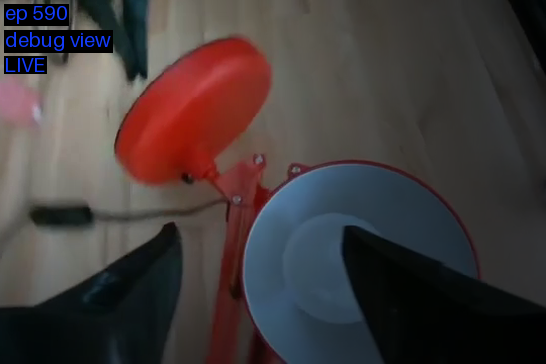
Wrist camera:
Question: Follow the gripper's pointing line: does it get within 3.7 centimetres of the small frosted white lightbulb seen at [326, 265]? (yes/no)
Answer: No

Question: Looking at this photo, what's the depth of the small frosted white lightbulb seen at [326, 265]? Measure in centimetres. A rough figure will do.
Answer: It's roughly 19 centimetres from the lens.

